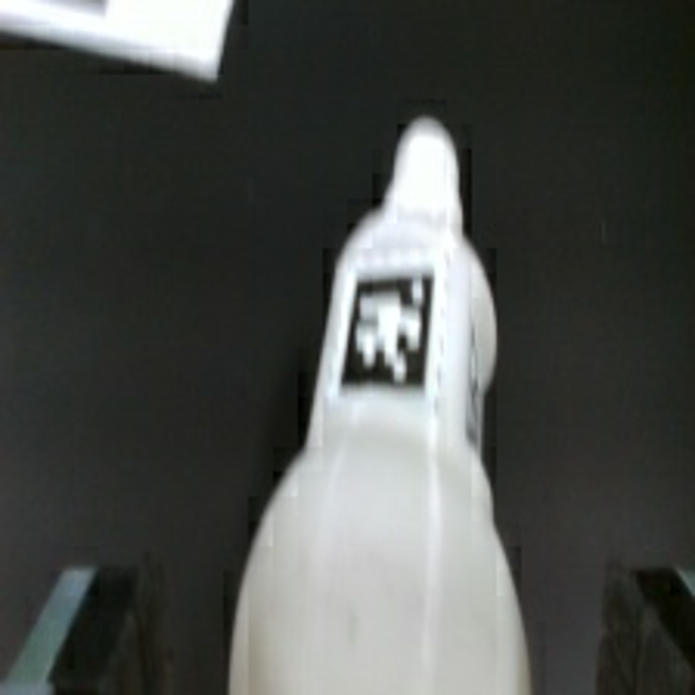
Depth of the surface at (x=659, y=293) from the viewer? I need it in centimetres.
The estimated depth of the surface at (x=659, y=293) from the camera is 17 cm.

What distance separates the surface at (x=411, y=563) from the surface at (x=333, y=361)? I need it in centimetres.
The surface at (x=411, y=563) and the surface at (x=333, y=361) sit about 4 cm from each other.

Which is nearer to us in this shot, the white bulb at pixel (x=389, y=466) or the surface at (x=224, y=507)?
Looking at the white bulb at pixel (x=389, y=466) and the surface at (x=224, y=507), what sits nearer the lens is the white bulb at pixel (x=389, y=466).

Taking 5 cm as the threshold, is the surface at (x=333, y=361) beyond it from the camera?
yes

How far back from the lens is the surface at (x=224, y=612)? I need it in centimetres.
The scene depth at the surface at (x=224, y=612) is 13 cm.

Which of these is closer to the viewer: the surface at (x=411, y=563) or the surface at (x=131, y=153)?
Depth-wise, of the surface at (x=411, y=563) and the surface at (x=131, y=153), the nearer is the surface at (x=411, y=563).

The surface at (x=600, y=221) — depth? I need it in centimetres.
Along the camera's viewing axis, the surface at (x=600, y=221) is 17 cm out.

